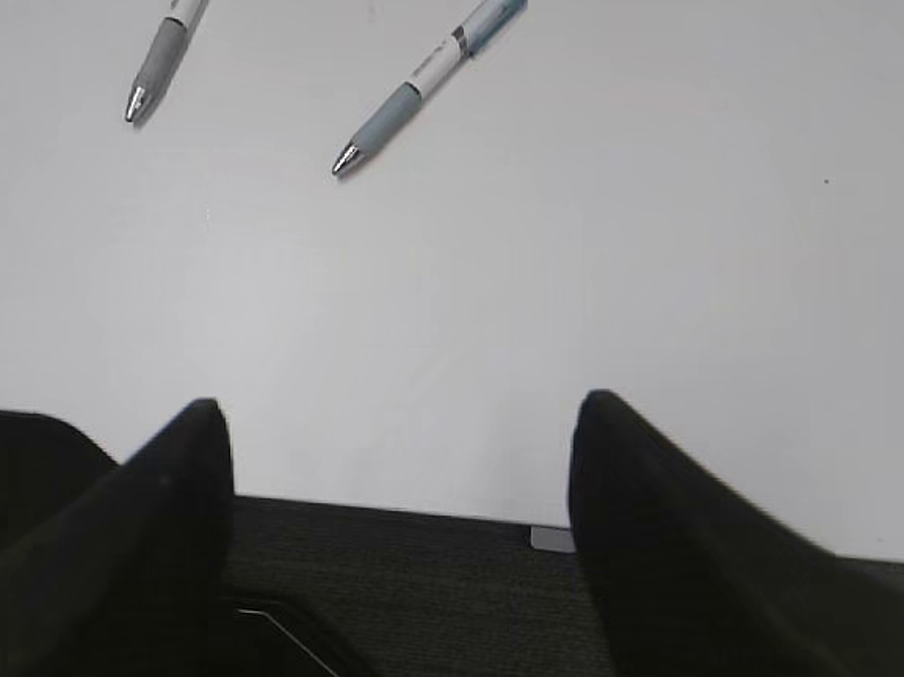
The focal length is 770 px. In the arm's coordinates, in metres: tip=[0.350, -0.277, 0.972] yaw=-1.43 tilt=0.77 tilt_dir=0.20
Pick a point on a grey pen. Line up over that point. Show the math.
Grey pen: at (171, 38)
Where the gripper would land: (424, 521)
Error right in the image ≈ -0.112 m
Error up in the image ≈ 0.218 m
Image right, in the arm's axes = (cos(yaw), sin(yaw)) = (cos(-1.43), sin(-1.43)) = (0.140, -0.990)
Image up, in the arm's axes = (-sin(yaw), cos(yaw)) = (0.990, 0.140)
Move = error right * image right + error up * image up = -0.112 * (0.140, -0.990) + 0.218 * (0.990, 0.140) = (0.200, 0.141) m
New position = tip + move = (0.350, -0.277) + (0.200, 0.141) = (0.550, -0.136) m
Distance to move = sqrt(0.200^2 + 0.141^2) = 0.245 m
Lined up before moving (within 0.02 m)? 0.245 >= 0.02, so no
